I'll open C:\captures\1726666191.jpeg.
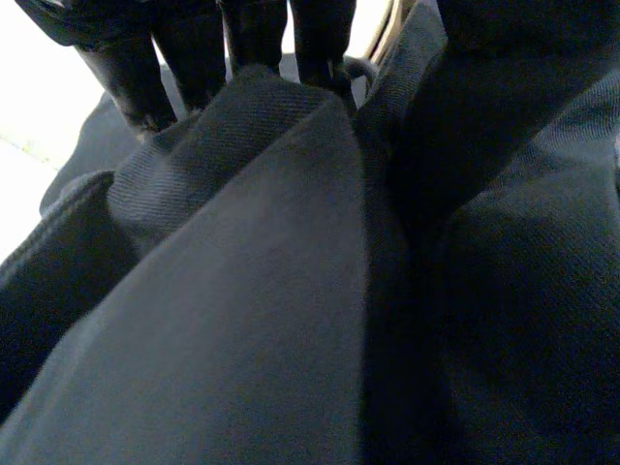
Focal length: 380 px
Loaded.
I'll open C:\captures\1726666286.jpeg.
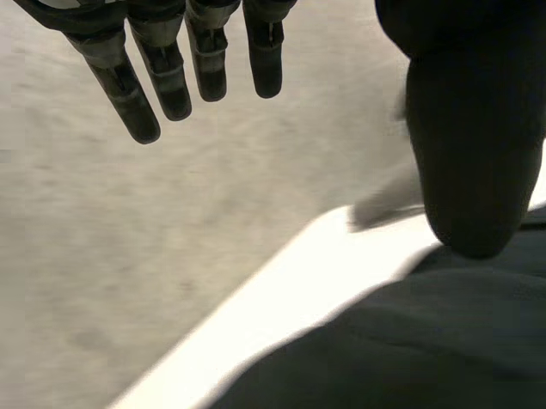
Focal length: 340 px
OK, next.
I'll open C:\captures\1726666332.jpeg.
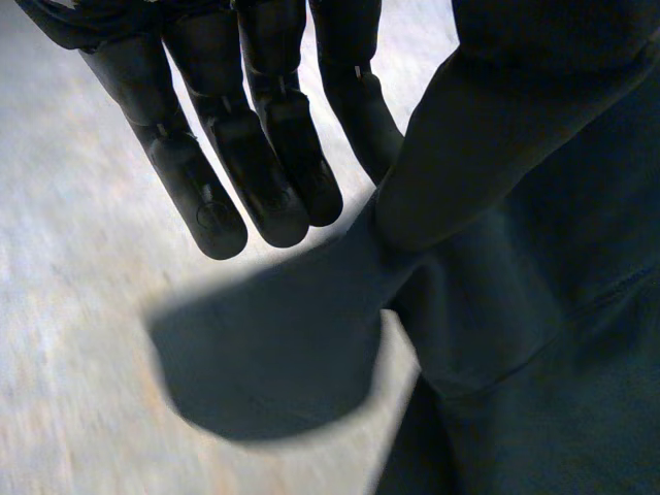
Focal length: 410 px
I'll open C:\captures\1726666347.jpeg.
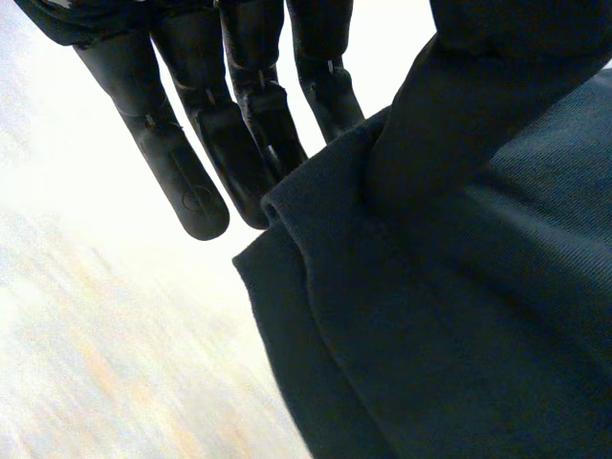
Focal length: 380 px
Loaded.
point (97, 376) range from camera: 50 centimetres
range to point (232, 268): 57 centimetres
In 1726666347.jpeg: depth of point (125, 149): 65 centimetres
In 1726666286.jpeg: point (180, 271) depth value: 65 centimetres
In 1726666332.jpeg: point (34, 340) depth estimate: 57 centimetres
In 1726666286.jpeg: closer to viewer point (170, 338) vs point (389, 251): point (389, 251)
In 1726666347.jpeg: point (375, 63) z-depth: 75 centimetres
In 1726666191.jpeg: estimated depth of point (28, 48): 40 centimetres
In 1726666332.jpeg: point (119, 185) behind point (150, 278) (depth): 9 centimetres
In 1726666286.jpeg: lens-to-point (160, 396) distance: 46 centimetres
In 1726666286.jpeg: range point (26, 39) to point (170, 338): 58 centimetres
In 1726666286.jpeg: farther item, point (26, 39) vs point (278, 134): point (278, 134)
